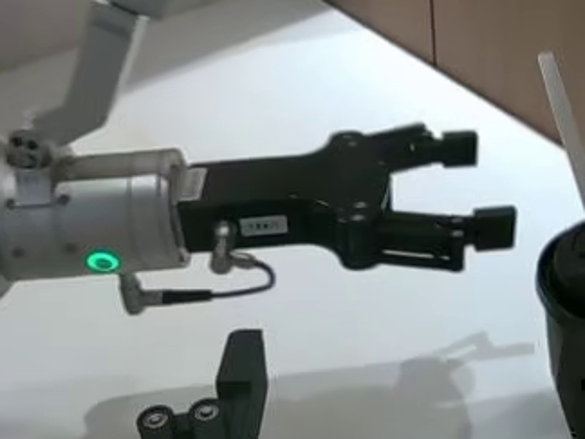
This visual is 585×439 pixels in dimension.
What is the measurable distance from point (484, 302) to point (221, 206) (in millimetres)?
270

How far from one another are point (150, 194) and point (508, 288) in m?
0.31

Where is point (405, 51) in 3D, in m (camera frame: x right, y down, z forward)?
(0.136, -0.201, 0.838)

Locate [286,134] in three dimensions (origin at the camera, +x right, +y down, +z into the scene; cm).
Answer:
(-0.5, -8.9, 74.7)

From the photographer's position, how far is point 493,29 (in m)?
0.66

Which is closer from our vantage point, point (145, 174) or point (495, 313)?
point (145, 174)

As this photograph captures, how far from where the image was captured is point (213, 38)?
93.2 cm

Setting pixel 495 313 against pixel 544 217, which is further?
pixel 544 217

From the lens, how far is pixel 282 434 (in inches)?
18.10

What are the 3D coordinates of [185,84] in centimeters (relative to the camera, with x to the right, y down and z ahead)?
(-12.6, -16.2, 86.1)

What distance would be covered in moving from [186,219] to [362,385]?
0.680 ft

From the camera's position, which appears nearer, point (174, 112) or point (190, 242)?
point (190, 242)

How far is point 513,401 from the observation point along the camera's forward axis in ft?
1.48

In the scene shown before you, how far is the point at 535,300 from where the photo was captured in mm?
516

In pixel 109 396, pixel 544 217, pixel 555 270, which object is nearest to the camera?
pixel 555 270

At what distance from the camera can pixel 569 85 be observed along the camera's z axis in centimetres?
58.7

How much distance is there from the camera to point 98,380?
20.32 inches

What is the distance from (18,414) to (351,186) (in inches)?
12.27

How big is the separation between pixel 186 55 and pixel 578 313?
2.216 feet

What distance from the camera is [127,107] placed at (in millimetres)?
837

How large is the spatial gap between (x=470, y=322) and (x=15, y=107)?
0.63m

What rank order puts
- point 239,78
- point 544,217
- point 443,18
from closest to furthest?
point 544,217
point 443,18
point 239,78

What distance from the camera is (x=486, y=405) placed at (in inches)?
17.79
